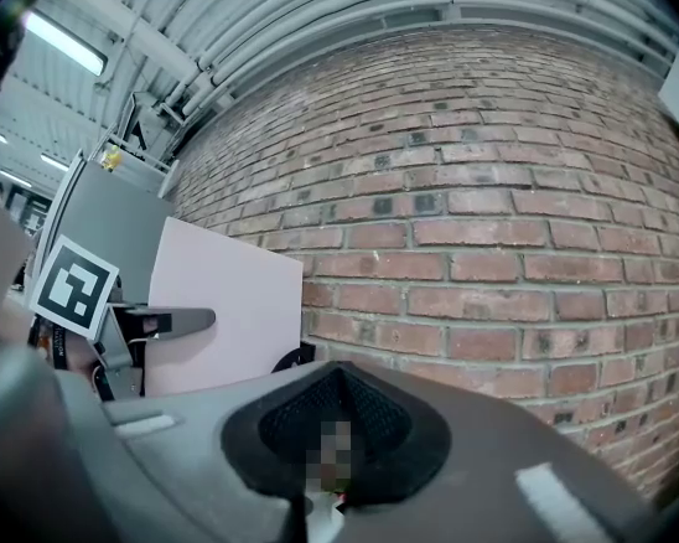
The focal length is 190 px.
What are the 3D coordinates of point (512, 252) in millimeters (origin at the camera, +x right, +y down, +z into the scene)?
(278, -30, 238)

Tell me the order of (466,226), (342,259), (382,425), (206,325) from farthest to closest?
(342,259), (466,226), (206,325), (382,425)

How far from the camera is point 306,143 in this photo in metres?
0.503

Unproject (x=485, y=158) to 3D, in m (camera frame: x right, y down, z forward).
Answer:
(0.289, -0.225, 0.282)

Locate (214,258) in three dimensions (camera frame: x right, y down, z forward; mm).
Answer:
(-167, -17, 225)

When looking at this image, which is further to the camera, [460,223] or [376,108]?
[376,108]

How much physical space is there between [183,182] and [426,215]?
4.962 feet

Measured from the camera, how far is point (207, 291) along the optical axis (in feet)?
0.694

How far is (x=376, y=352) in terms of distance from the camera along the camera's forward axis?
0.295 meters

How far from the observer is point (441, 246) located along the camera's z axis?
11.42 inches

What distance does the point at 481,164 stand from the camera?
0.929 ft

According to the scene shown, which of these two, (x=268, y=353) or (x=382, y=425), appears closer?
(x=382, y=425)

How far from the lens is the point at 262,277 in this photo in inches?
11.26

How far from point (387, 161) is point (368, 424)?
1.445 ft

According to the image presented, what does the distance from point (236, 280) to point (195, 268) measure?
5.9 centimetres

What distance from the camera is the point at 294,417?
68mm

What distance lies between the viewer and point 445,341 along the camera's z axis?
0.256 m

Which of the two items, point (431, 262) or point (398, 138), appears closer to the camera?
point (431, 262)

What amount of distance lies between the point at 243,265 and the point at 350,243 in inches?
7.75

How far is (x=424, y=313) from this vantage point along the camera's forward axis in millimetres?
279

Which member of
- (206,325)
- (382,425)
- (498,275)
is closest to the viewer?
(382,425)

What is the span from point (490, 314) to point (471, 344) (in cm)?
5.4

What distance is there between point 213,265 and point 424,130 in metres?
0.499
